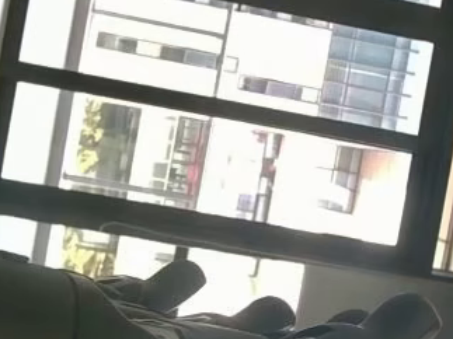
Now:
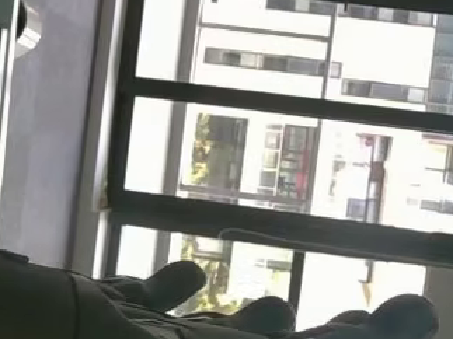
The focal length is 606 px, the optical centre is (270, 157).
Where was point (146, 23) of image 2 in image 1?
[33, 5]
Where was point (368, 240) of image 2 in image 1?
[253, 238]
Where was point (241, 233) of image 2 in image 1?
[124, 227]
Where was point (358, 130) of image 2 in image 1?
[251, 127]
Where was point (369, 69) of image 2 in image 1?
[265, 66]
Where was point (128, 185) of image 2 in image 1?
[5, 174]
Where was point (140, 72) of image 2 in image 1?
[24, 56]
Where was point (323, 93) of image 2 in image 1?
[215, 90]
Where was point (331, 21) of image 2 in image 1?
[228, 18]
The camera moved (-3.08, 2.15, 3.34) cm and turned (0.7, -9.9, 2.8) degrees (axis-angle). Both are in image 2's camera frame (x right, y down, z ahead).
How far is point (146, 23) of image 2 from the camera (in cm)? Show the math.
In image 1: (33, 5)
Lens distortion: small
Corrected for the turn = (33, 5) rotated by (-0.7, 9.9, -2.8) degrees = (141, 29)
Parallax in y = 29 - 23 = 6 px, too small to triangulate
Depth by eye ≈ 285.1 cm
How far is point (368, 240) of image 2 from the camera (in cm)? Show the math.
In image 1: (253, 238)
Lens distortion: small
Corrected for the turn = (253, 238) rotated by (-0.7, 9.9, -2.8) degrees = (363, 245)
Parallax in x = 363 - 368 = -5 px, too small to triangulate
Depth by eye ≈ 269.8 cm
